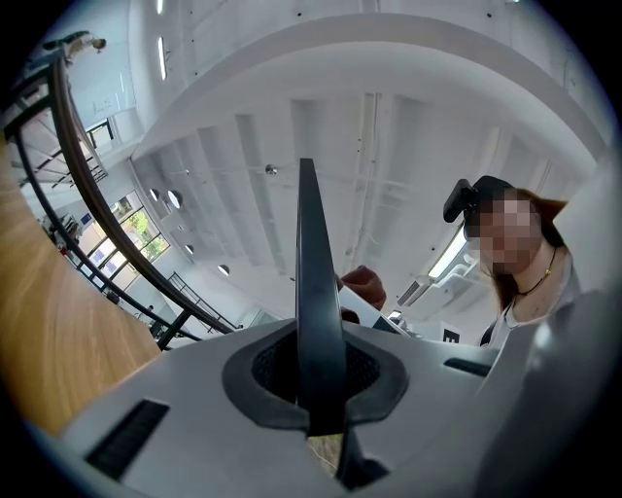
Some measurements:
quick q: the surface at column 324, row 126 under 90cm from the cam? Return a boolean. False
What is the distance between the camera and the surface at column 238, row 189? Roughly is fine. 389cm
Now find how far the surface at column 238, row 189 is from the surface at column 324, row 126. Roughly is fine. 298cm
